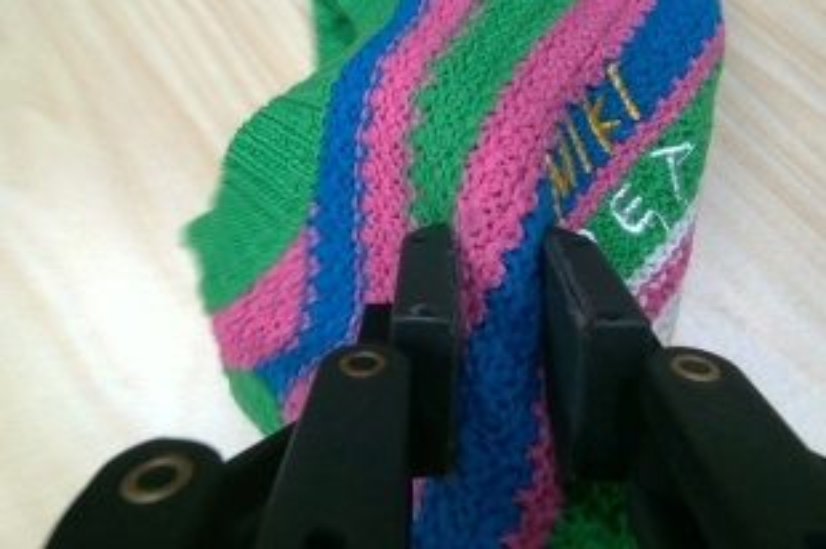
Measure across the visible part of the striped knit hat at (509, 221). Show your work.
True size ≈ 10.7 cm
Endpoints: (224, 173), (689, 252)
Size in the image = sqrt((689 - 224)^2 + (252 - 173)^2) = 472 px
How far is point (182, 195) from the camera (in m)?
0.170
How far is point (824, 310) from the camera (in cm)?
14.7
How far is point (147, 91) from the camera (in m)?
0.180
